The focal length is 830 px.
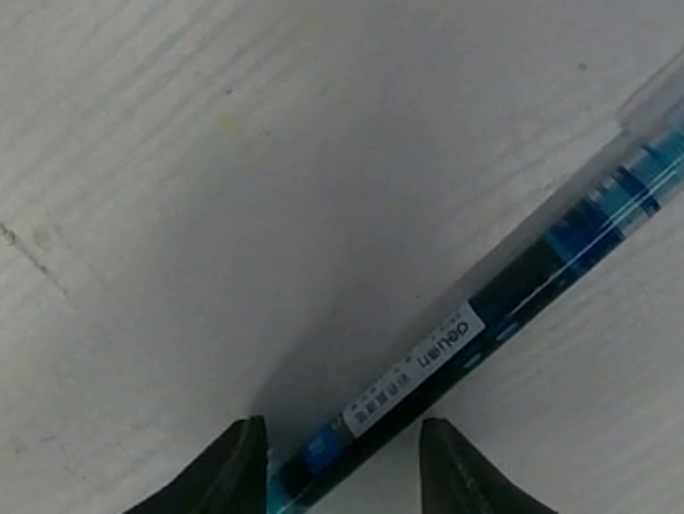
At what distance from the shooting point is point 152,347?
0.15m

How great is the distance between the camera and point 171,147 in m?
0.14

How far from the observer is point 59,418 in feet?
0.49

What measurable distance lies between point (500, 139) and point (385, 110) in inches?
0.78

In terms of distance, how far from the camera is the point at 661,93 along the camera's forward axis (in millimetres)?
136

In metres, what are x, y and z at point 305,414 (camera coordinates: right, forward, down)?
(-0.007, 0.151, 0.029)

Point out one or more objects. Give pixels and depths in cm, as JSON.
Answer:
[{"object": "capped teal pen", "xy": [563, 252], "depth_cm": 13.8}]

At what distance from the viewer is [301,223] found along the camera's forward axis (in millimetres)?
142

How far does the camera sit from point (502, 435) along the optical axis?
0.15 m

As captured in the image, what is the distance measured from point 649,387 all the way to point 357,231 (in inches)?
2.41

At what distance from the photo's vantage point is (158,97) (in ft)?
0.45

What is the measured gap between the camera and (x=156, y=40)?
0.439 feet

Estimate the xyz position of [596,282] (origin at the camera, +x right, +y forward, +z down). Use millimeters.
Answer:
(45, 145, 5)

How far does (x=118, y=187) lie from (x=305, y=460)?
5.8cm

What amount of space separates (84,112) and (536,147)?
0.07 m
